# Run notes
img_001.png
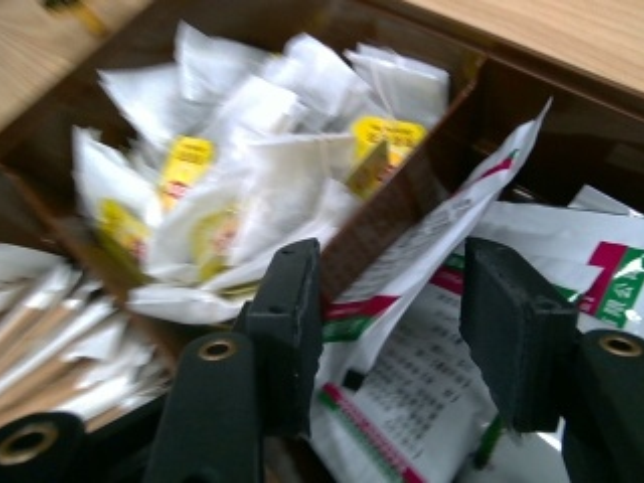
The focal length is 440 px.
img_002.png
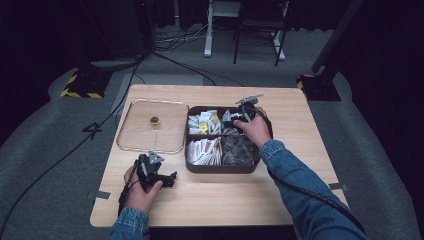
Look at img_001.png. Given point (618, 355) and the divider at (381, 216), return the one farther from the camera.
the divider at (381, 216)

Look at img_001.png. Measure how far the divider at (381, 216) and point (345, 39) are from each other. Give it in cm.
around 8.3 cm

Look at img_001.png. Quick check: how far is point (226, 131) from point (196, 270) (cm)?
around 4.9 cm

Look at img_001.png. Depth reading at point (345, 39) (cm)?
around 17.1 cm

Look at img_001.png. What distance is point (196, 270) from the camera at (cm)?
around 14.0 cm

